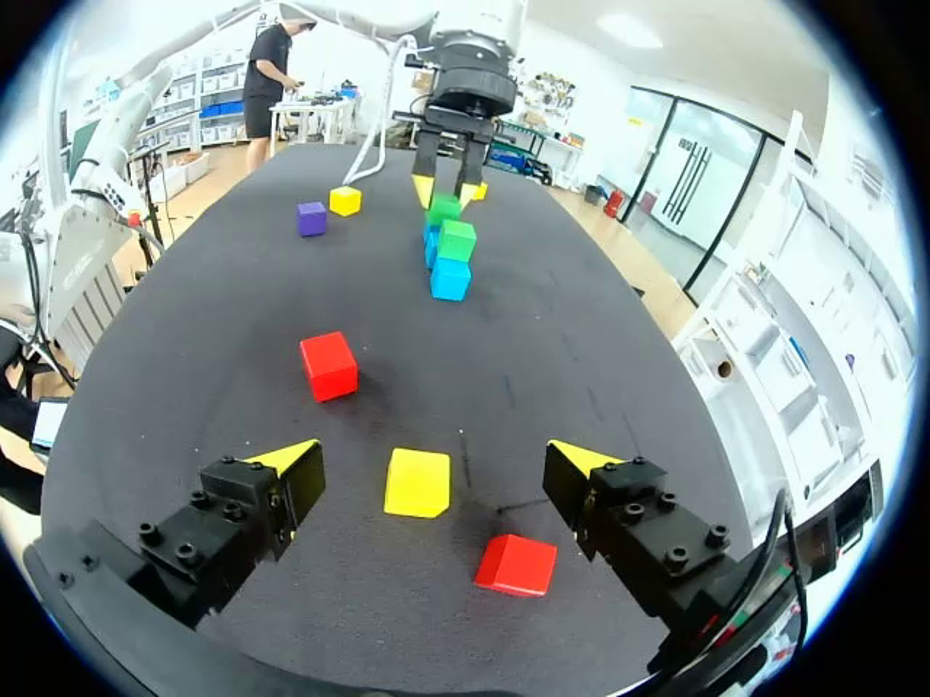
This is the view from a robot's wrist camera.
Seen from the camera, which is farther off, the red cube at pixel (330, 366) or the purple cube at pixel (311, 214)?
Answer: The purple cube.
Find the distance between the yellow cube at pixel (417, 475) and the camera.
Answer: 142 mm.
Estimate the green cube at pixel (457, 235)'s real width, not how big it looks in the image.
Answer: 33 mm.
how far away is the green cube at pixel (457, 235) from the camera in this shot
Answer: 266 mm.
